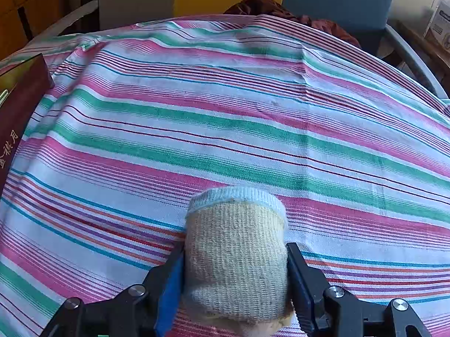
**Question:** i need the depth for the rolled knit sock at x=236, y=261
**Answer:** 3.8 inches

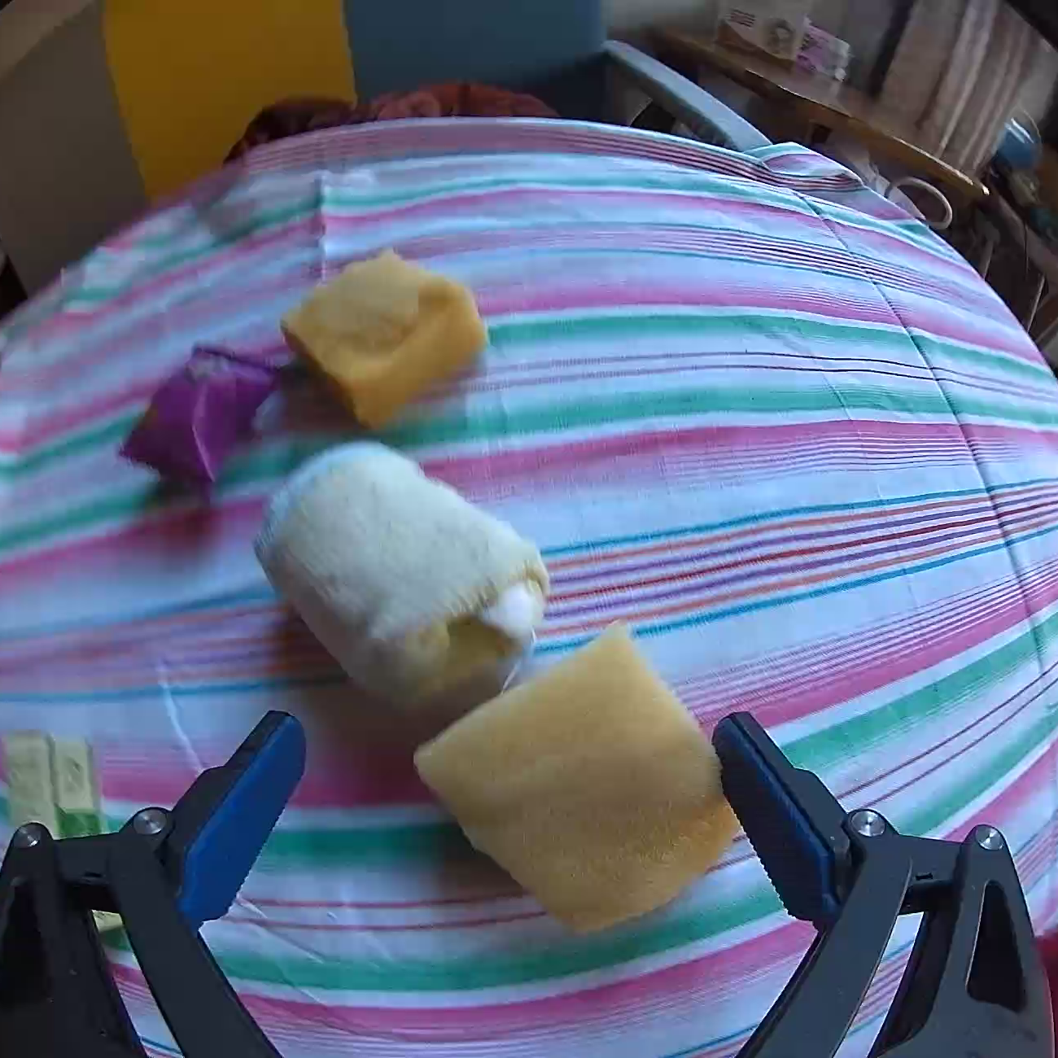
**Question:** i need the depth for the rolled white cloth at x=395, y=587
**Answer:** 4.5 inches

